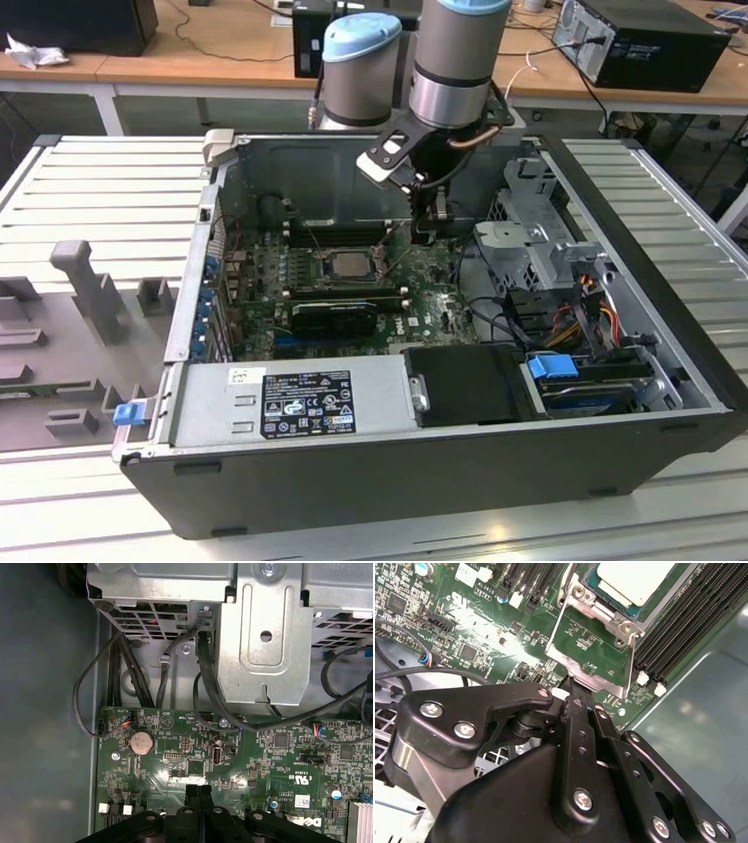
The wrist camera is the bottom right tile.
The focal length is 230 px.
So how far away from us is pixel (391, 700) in this picture?
(1) 43.5 centimetres
(2) 21.5 centimetres
=> 2
closest to cam between pixel (433, 625) and pixel (417, 699)?
(1) pixel (433, 625)
(2) pixel (417, 699)
=> 2
Does pixel (612, 627) sit beyond the 25 centimetres mark from the camera?
(1) No
(2) Yes
=> 1
So how far away from us is pixel (401, 697) in this picture?
(1) 7.0 centimetres
(2) 40.1 centimetres
(3) 22.4 centimetres
(4) 12.5 centimetres
=> 3
